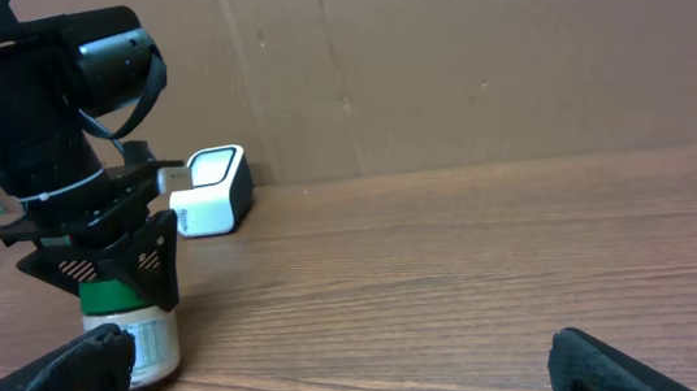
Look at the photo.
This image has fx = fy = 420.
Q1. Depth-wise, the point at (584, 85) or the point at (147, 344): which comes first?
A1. The point at (147, 344)

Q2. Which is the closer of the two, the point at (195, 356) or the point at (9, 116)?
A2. The point at (9, 116)

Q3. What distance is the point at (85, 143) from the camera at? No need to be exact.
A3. 29 centimeters

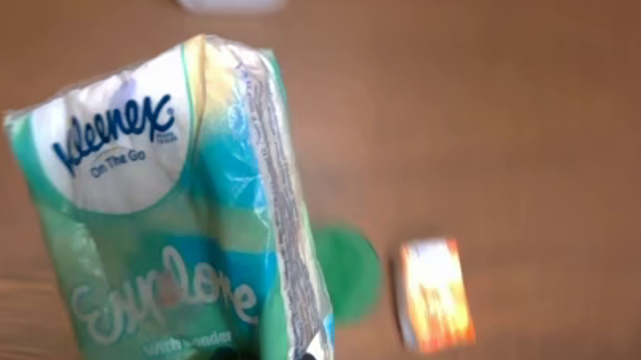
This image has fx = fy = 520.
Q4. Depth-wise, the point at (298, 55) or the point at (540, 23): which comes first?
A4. The point at (298, 55)

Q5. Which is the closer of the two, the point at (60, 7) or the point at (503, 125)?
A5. The point at (60, 7)

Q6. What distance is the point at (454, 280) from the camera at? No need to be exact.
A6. 43 centimeters

